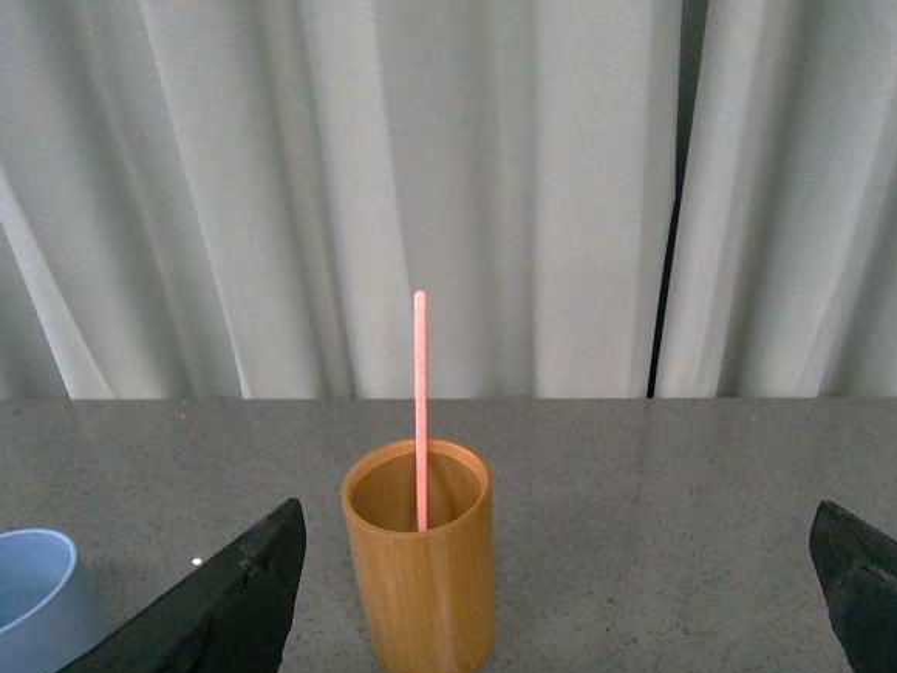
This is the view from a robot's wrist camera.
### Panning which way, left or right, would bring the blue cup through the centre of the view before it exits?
left

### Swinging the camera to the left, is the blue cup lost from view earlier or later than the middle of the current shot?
later

